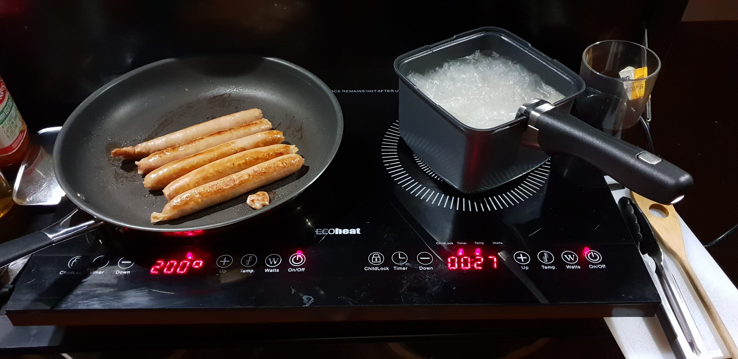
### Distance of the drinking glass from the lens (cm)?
61.1

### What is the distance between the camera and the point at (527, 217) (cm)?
53.8

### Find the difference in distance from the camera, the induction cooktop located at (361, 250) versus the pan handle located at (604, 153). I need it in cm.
7.0

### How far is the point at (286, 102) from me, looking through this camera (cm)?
67.2

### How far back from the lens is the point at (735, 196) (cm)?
63.0

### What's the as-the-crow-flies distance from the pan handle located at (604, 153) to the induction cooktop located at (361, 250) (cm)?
22.3

